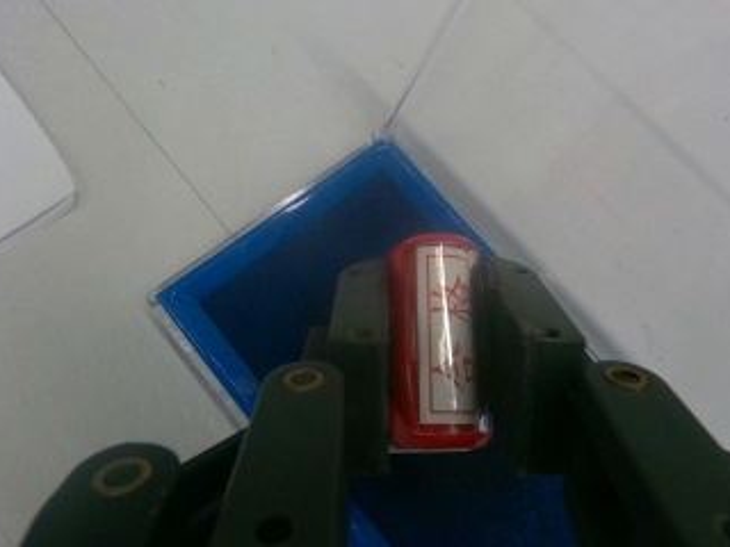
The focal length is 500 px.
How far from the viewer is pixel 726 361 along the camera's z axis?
15.9cm

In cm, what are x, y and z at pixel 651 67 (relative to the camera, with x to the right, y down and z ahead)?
(11.6, -8.3, 19.3)

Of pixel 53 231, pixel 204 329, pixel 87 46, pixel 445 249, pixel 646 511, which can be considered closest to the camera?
pixel 646 511

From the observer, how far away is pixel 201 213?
16.0 centimetres

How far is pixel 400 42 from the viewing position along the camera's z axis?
18.7cm

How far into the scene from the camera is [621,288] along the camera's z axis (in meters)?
0.163

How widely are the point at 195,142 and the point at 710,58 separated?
0.207 meters

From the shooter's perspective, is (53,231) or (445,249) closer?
(445,249)

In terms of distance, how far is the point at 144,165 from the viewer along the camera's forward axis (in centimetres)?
16.3

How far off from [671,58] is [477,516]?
19.2cm

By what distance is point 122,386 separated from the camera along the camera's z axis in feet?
0.468

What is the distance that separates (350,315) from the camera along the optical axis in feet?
0.271

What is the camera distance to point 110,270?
5.99 inches

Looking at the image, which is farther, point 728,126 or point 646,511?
point 728,126

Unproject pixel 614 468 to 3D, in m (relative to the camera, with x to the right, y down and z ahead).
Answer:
(0.030, 0.023, 0.057)

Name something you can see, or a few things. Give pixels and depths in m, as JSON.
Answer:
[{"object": "red cylindrical stamp", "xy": [434, 343], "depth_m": 0.088}]

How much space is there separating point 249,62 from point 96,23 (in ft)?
0.180
